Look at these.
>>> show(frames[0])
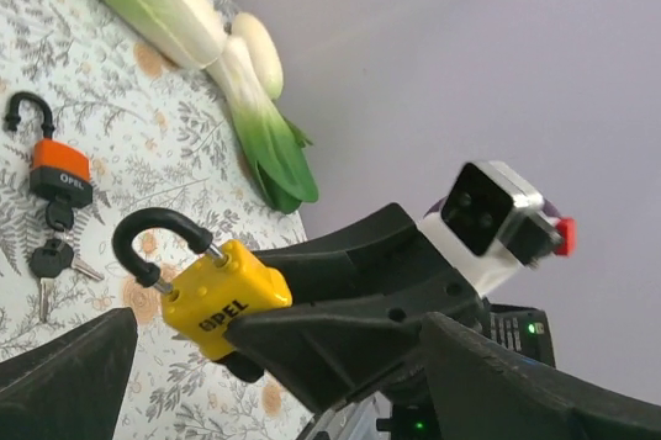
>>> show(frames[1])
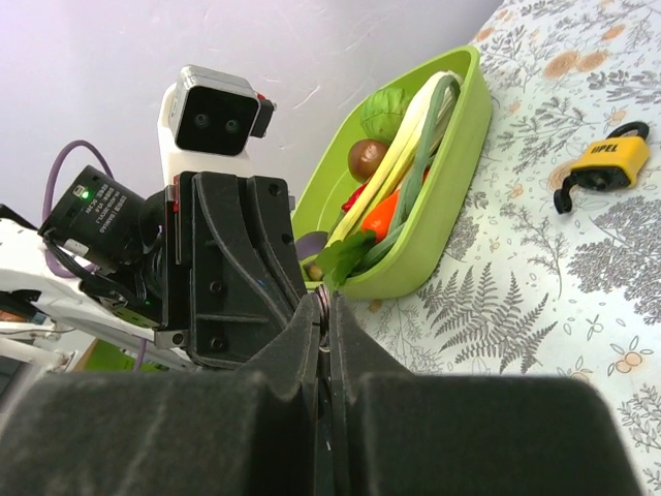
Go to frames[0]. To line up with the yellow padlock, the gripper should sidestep left.
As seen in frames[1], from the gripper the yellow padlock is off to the right.
